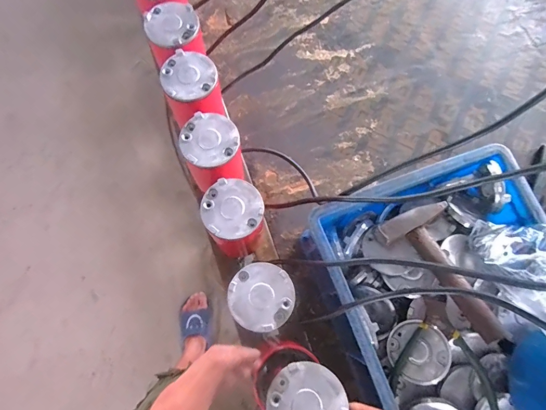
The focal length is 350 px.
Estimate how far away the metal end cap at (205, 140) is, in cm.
44.5
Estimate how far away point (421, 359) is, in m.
0.43
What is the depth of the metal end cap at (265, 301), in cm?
39.6
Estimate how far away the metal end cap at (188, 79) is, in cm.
46.9
